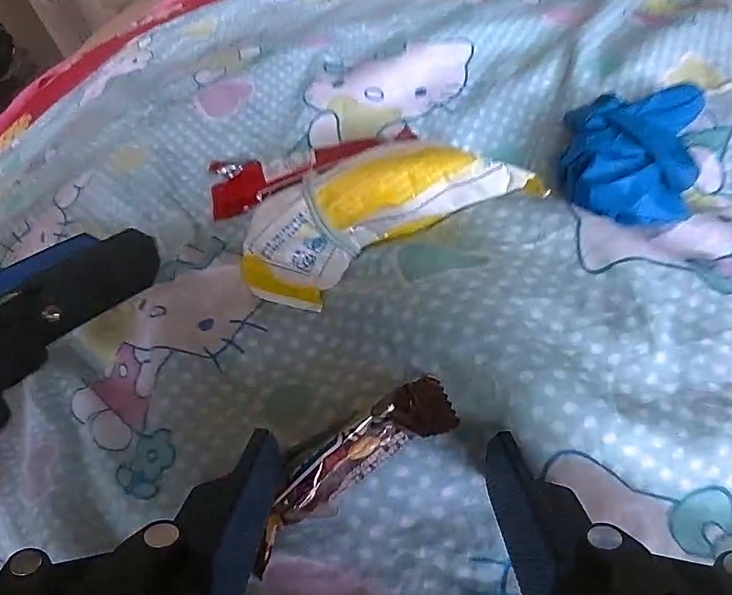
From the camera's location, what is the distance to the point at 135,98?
1.158 feet

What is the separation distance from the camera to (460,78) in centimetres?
24.2

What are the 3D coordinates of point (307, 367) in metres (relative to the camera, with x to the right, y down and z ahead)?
(-0.019, 0.022, 0.153)

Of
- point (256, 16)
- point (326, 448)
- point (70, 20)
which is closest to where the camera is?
point (326, 448)

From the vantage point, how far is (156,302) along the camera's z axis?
19.2 cm

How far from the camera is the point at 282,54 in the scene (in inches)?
11.00

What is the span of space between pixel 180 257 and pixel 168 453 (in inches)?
4.13

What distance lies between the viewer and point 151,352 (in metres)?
0.17

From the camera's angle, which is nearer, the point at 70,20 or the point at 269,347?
the point at 269,347

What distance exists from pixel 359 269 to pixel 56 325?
0.10 metres

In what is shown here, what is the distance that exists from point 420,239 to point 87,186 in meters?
0.21

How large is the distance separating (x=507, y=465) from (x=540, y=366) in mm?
33

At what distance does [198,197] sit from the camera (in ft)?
0.79

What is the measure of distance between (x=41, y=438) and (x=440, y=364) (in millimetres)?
163

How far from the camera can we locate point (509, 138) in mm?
210

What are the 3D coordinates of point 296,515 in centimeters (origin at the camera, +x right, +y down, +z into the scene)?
(-1.9, 5.7, 11.7)

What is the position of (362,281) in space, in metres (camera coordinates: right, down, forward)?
(-0.001, -0.005, 0.164)

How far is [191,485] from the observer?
0.433ft

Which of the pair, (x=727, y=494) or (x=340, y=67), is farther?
(x=340, y=67)

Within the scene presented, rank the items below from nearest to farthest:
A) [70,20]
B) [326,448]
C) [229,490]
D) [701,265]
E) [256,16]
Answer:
[229,490] < [326,448] < [701,265] < [256,16] < [70,20]

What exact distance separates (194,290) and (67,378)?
0.07 m

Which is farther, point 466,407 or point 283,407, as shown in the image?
point 283,407

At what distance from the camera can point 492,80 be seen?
0.23m
